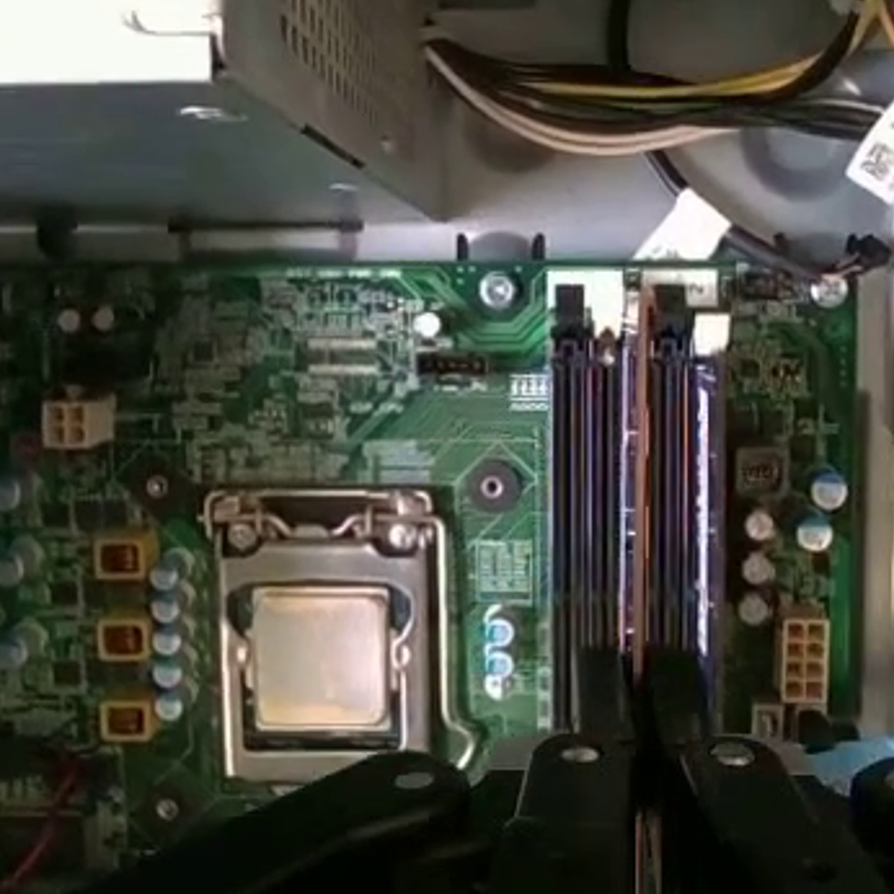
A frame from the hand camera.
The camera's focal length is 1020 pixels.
measured depth of the square silver processor at (321, 639) (inches):
9
